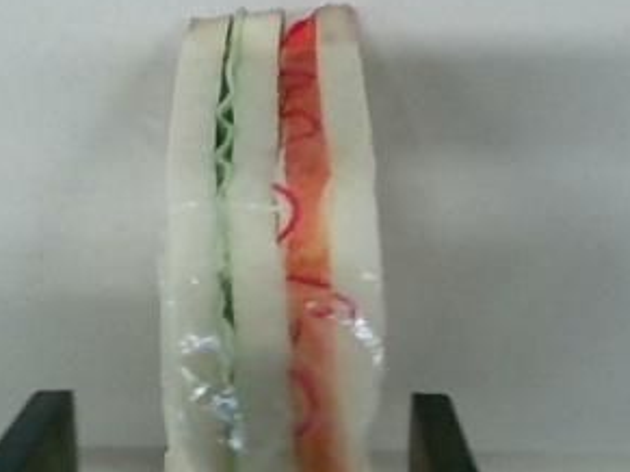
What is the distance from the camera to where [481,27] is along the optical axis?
23.3cm

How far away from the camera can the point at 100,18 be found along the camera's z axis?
22.7 cm

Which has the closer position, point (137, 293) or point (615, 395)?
point (137, 293)

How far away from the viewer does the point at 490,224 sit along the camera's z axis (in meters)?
0.255

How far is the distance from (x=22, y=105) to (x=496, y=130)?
5.37 inches

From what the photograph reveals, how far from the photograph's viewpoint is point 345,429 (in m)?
0.179

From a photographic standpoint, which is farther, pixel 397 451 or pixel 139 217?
pixel 397 451

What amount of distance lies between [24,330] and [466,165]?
0.143m

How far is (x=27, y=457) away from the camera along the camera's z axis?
136mm

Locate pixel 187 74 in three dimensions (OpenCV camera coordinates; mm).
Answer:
(-32, -41, 208)

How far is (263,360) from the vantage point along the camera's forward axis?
0.175 metres

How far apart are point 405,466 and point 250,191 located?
0.459 ft

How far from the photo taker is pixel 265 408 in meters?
0.175

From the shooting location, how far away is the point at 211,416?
0.574 ft

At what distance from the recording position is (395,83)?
0.238 metres

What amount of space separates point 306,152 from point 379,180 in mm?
63

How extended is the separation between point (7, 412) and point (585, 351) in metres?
0.184

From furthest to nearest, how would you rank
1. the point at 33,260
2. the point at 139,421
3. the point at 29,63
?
1. the point at 139,421
2. the point at 33,260
3. the point at 29,63

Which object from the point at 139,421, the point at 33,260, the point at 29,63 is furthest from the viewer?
the point at 139,421

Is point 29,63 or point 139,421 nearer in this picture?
point 29,63

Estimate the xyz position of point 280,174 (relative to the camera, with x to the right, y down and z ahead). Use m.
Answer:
(-0.008, -0.014, 0.184)

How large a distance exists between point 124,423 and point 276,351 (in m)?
0.116

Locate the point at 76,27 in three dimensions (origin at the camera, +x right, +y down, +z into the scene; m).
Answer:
(-0.066, -0.058, 0.227)
